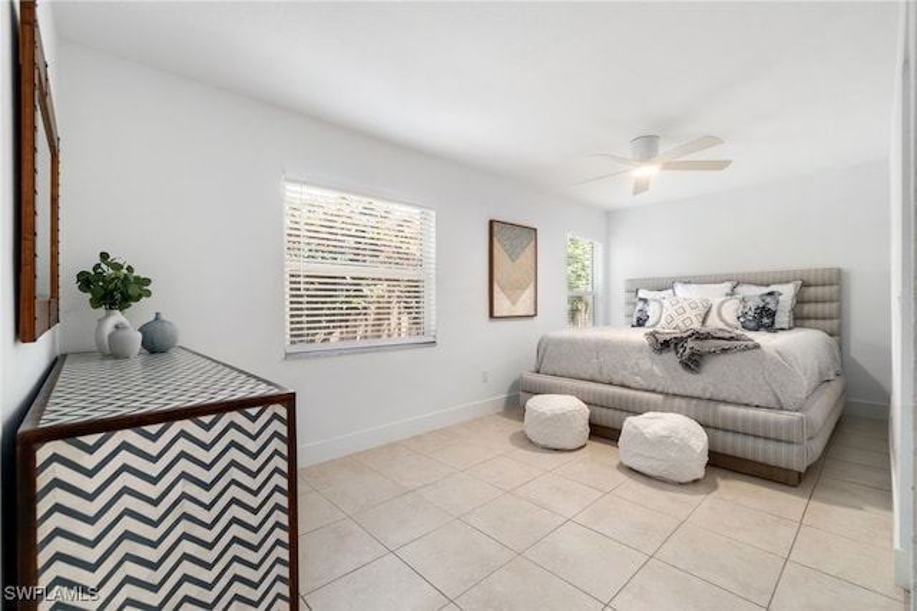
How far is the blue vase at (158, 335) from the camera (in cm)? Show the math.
Edge pixels: (158, 312), (158, 353)
True span ≈ 19.3 cm
Apparent span = 353 − 312 = 41 px
Focal length ≈ 410 px
Depth = focal length × true span ÷ apparent span = 410 × 19.3 ÷ 41 = 193.0 cm
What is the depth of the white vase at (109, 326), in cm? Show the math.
Edge pixels: (122, 313), (97, 349)
True span ≈ 20.0 cm
Apparent span = √((122 − 97)² + (349 − 313)²) = 44 px
Depth = focal length × true span ÷ apparent span = 410 × 20.0 ÷ 44 = 186.4 cm
